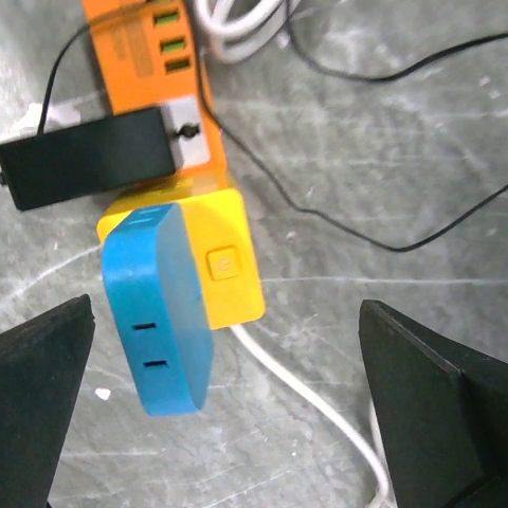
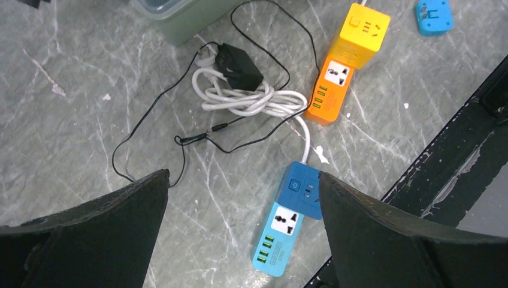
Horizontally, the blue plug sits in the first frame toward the left.
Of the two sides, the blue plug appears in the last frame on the right.
